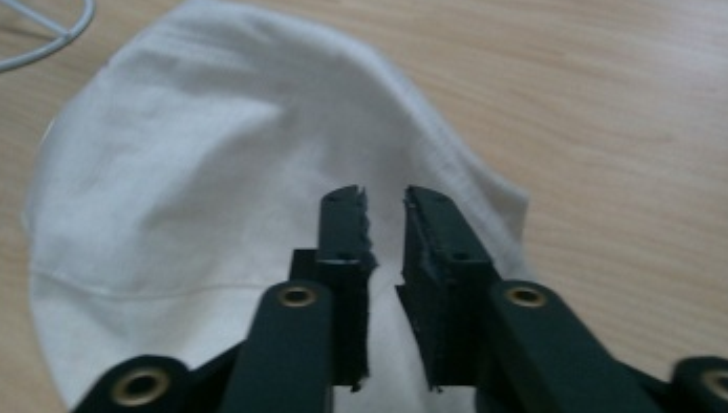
Query: From the camera, how far is the spot at pixel column 666, row 172, in centimetres?
Result: 26.3 cm
Query: What's the length of the vector from the spot at pixel column 248, row 55 to the spot at pixel column 87, row 179, in centimetres?
Result: 7.5 cm
Query: Which object has the greater depth, the spot at pixel column 653, row 256 or the spot at pixel column 345, row 271?
Result: the spot at pixel column 653, row 256
Query: what depth is the spot at pixel column 89, row 323 at
Answer in centimetres.
Result: 16.4 cm
Query: I'd like to know the distance between the spot at pixel column 280, row 235 and the spot at pixel column 653, row 256. Answer in centimetres.
Result: 18.3 cm
Query: What's the depth of the spot at pixel column 87, row 179 in this frame, in centimetres?
Result: 16.2 cm
